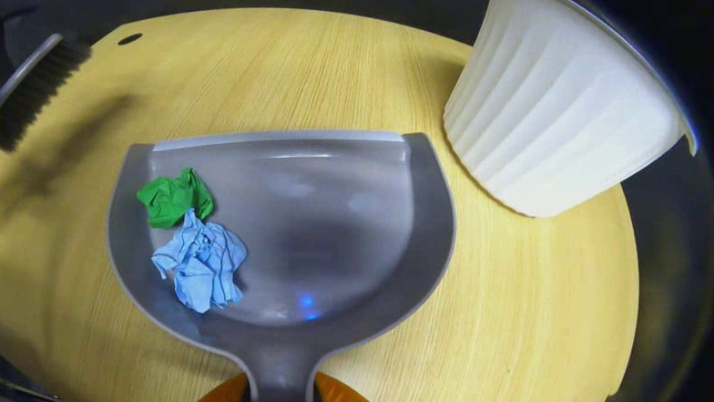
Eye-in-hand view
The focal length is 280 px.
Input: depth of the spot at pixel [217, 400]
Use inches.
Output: In camera coordinates, the spot at pixel [217, 400] has a depth of 2.8in.
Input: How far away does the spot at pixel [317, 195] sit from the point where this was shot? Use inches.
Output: The distance between the lens and the spot at pixel [317, 195] is 7.3in.
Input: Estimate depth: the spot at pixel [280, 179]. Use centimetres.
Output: The camera is separated from the spot at pixel [280, 179] by 18.2cm.
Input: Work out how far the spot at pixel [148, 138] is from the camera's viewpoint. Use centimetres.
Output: The spot at pixel [148, 138] sits 18.8cm from the camera.
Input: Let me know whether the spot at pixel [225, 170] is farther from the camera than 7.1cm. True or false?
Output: true
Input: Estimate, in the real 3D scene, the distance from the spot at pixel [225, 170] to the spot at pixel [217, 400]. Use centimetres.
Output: Going straight from the spot at pixel [225, 170] to the spot at pixel [217, 400] covers 15.9cm.
